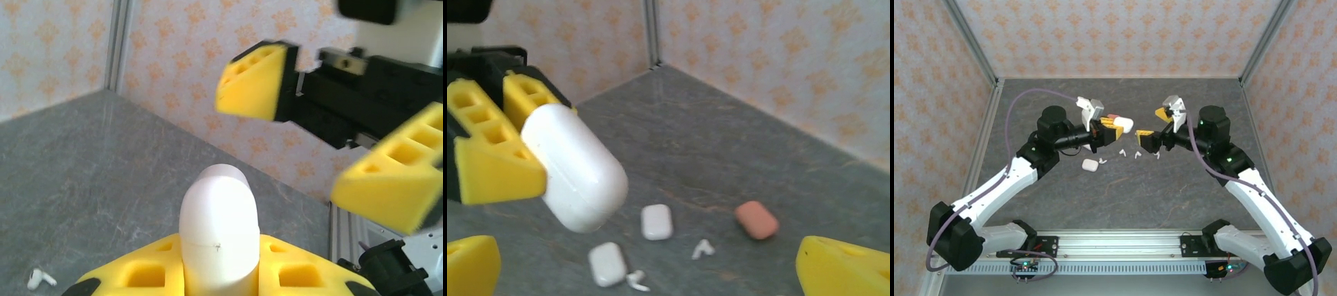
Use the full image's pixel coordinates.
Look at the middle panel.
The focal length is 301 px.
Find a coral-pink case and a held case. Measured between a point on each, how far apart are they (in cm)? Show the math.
Coral-pink case: at (756, 218), depth ≈ 44.6 cm
Held case: at (576, 169), depth ≈ 12.8 cm
Offset in the image plane ≈ 22.0 cm
Depth offset = 44.6 − 12.8 = 31.8 cm
Distance = √(offset in the image plane² + depth offset²) = √(22.0² + 31.8²) = 38.7 cm
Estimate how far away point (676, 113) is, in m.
0.70
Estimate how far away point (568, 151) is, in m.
0.13
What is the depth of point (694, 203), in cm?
50.2
